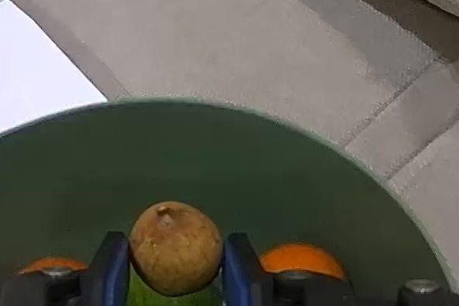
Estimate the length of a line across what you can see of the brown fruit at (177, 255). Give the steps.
True span ≈ 2.3 cm
Edge pixels: (170, 201), (182, 294)
Span in pixels = √((182 - 170)² + (294 - 201)²) = 94 px
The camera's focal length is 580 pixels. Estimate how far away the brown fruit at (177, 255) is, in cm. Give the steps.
Depth = focal length × true span / span in pixels = 580 × 2.3 / 94 = 14.2 cm
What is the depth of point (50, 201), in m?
0.21
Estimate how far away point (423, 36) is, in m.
0.32
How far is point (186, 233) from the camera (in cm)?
13.6
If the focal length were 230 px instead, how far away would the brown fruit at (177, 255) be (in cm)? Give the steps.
Depth = focal length × true span / span in pixels = 230 × 2.3 / 94 = 5.6 cm
